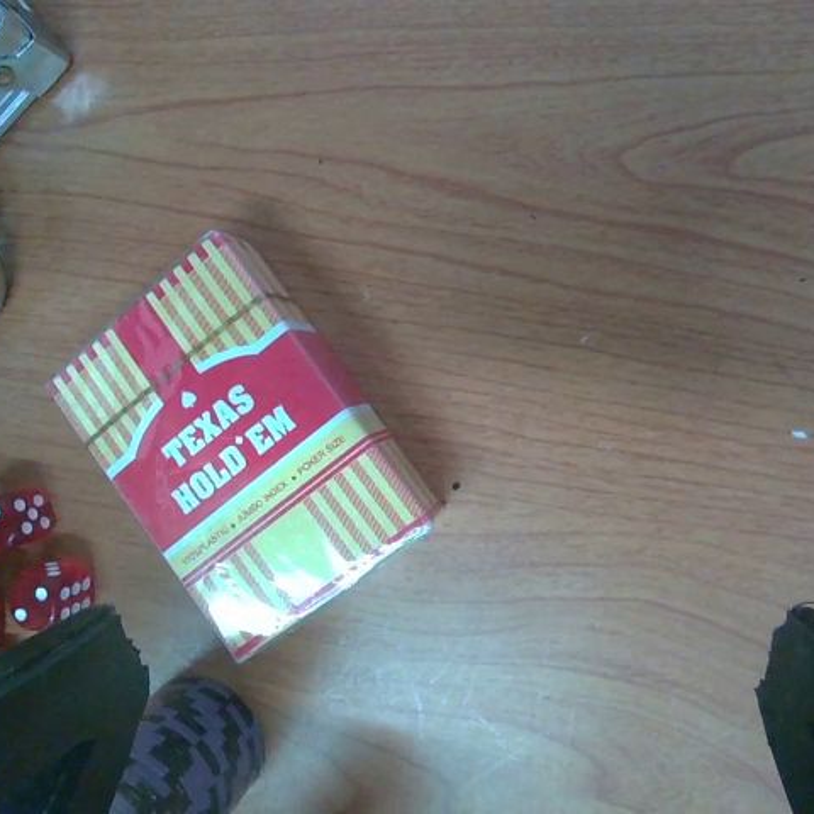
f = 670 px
teleop check: sideways distance from claw to the dice at (51, 592)? Answer in a sentence.
Answer:
In the left-right direction, the dice at (51, 592) is displaced from the claw by 112 mm to the left.
How far to go forward till I'm level with the dice at (51, 592)? Answer in a sentence.
Answer:
Along the gripper's pointing direction, the dice at (51, 592) lies ahead of the fingertips by 71 mm.
